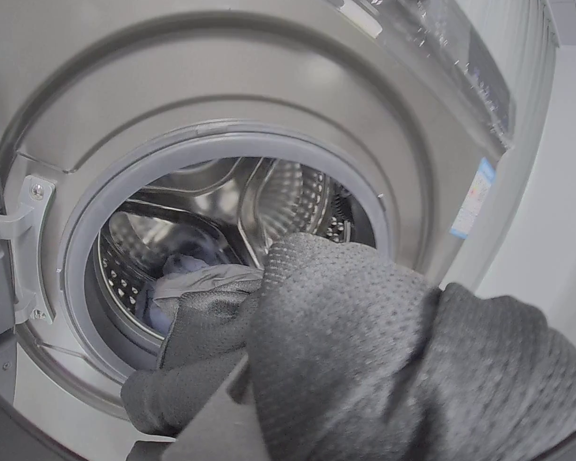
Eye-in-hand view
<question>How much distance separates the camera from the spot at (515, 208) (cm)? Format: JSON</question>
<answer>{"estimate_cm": 175.1}</answer>
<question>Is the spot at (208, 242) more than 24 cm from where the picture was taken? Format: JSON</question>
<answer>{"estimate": true}</answer>
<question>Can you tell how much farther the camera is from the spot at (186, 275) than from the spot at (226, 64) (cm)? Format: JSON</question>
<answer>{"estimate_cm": 24.0}</answer>
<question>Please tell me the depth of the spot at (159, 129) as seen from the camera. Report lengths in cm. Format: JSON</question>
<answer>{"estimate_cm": 14.0}</answer>
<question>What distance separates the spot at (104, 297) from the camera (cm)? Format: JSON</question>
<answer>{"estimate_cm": 23.6}</answer>
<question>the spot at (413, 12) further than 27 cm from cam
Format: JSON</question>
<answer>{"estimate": false}</answer>
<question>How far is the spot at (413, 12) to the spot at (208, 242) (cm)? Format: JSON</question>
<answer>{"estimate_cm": 49.8}</answer>
